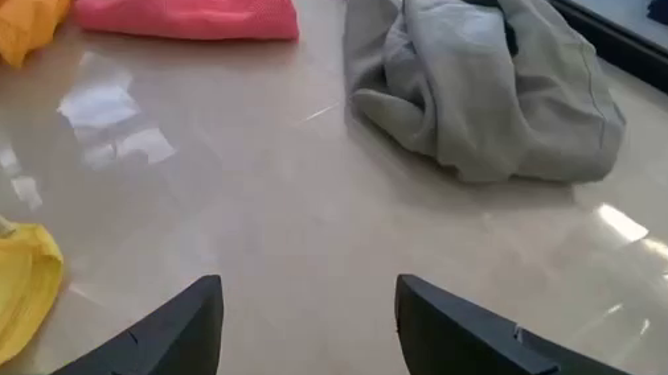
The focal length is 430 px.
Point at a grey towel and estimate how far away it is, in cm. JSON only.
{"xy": [491, 87], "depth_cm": 22.8}
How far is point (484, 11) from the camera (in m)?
0.273
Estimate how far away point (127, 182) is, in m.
0.233
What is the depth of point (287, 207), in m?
0.231
